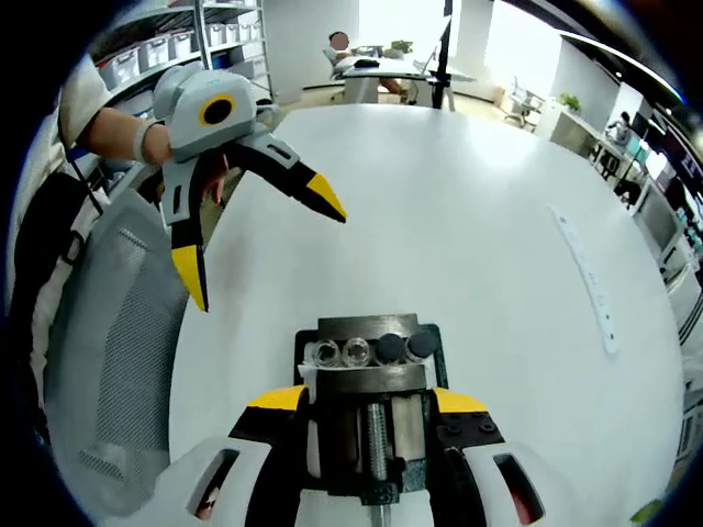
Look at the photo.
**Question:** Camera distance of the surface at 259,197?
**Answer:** ~33.3 centimeters

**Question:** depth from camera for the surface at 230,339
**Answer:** ~21.7 centimeters

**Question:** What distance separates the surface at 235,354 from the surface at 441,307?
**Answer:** ~22.1 centimeters

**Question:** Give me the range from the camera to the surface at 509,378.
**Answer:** ~19.1 centimeters

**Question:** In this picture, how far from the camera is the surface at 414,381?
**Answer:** ~15.2 centimeters

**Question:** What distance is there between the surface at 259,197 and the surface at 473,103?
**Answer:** ~448.0 centimeters

